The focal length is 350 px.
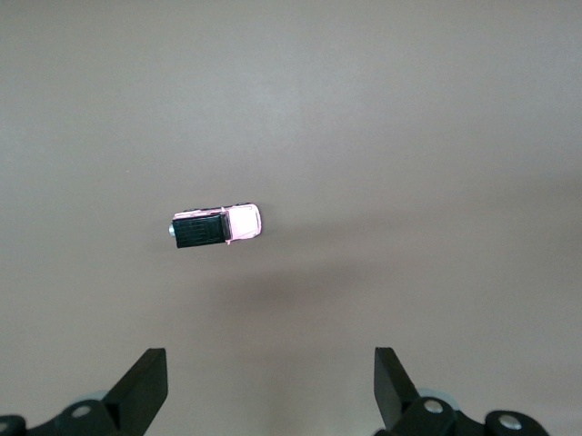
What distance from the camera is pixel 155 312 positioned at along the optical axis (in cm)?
57.4

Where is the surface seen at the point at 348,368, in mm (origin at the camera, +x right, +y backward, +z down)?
(94, -602, 251)

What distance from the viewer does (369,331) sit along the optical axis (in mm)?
591

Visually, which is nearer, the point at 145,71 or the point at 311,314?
the point at 145,71

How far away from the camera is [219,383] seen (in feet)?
1.97

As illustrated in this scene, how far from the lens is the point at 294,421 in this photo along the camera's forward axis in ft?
2.02

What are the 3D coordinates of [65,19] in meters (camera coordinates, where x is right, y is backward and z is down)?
(-0.321, -0.493, -0.286)

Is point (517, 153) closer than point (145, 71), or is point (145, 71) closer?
point (145, 71)

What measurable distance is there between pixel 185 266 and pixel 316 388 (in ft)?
1.00

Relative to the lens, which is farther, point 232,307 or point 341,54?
point 232,307

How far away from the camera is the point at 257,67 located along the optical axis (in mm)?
512

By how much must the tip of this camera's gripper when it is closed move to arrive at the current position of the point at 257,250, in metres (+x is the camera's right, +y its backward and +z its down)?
(-0.047, -0.397, -0.017)

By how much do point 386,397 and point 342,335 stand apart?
479 millimetres

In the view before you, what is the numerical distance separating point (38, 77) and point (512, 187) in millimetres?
734

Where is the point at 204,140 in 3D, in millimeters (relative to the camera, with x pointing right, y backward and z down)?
(-135, -528, -123)

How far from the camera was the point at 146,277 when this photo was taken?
22.17 inches

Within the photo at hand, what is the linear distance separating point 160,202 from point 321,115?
279 mm

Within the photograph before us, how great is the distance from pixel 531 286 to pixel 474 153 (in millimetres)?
249

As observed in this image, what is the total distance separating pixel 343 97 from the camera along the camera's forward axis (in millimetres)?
523

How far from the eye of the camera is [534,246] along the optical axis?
573mm

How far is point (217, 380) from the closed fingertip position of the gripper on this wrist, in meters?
0.50

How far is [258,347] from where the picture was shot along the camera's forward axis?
23.24 inches

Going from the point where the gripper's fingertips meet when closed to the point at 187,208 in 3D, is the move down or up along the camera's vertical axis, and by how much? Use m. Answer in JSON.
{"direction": "up", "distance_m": 0.083}

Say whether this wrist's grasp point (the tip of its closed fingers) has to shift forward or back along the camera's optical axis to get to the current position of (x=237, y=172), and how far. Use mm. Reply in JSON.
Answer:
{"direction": "forward", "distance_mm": 374}

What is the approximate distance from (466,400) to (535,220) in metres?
0.33
